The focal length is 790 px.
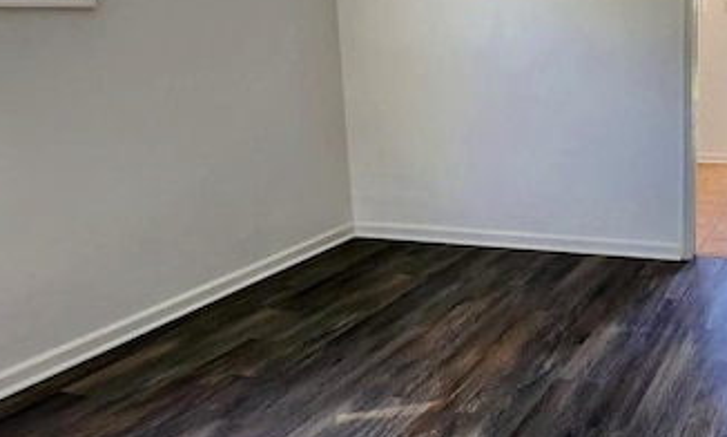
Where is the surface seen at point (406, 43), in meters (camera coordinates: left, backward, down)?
(-0.25, -4.51, -1.01)

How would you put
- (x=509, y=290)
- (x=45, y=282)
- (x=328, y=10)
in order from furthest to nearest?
1. (x=328, y=10)
2. (x=509, y=290)
3. (x=45, y=282)

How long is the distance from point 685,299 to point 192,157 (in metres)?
2.35

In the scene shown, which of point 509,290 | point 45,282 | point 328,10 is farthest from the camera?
point 328,10

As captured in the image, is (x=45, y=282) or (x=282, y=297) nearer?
(x=45, y=282)

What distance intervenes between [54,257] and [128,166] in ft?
1.62

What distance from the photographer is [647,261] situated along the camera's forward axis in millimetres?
4144

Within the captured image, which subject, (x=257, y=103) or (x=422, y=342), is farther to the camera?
(x=257, y=103)

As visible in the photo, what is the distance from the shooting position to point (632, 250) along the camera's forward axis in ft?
13.9

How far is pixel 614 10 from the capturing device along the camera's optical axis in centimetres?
396

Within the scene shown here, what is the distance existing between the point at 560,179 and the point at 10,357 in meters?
2.82

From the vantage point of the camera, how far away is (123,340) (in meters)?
3.45

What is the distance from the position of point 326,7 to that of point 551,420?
2807mm

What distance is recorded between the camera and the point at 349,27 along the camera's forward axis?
182 inches

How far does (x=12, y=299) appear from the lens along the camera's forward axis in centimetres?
300

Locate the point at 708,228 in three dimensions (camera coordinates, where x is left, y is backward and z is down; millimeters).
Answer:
(-2068, -4703, 58)

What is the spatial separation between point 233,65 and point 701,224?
2.98 meters

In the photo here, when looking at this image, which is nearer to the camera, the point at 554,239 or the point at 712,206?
the point at 554,239

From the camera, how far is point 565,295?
374 cm

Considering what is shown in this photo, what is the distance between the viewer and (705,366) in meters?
2.91

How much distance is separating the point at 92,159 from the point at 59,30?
52cm

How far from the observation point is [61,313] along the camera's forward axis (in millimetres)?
3204

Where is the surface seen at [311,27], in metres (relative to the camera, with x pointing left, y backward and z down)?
(0.29, -4.41, -1.07)
